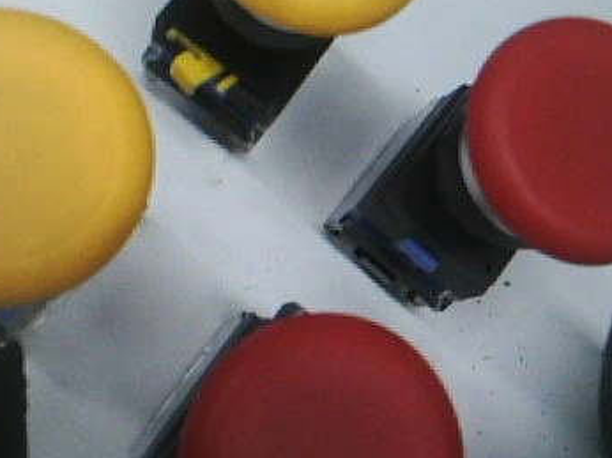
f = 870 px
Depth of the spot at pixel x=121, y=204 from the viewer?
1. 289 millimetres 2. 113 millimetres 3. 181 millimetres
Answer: 2. 113 millimetres
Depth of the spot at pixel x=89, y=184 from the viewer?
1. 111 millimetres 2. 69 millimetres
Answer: 1. 111 millimetres
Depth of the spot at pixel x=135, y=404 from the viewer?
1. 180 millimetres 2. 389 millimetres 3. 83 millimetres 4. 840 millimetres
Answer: 1. 180 millimetres
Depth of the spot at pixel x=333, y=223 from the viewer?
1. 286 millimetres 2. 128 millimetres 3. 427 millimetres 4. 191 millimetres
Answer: 4. 191 millimetres
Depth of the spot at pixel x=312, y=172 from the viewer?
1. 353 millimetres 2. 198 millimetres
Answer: 2. 198 millimetres
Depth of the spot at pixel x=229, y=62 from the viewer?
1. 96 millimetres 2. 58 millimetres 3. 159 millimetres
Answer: 3. 159 millimetres
